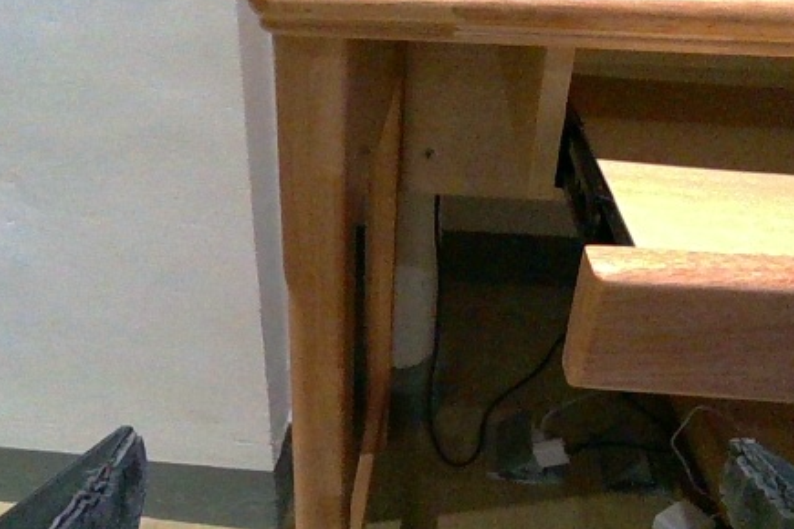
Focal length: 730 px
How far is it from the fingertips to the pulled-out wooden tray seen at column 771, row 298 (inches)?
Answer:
Roughly 6.9 in.
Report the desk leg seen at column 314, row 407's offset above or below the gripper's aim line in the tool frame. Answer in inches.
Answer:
9.0 in down.
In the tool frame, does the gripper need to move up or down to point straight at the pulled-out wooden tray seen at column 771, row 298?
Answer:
Down.
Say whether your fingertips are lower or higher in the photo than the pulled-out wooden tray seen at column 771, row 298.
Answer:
Lower.
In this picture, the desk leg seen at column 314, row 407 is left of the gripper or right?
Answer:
Left.
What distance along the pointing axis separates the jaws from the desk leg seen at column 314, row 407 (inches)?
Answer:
Roughly 12.1 in.
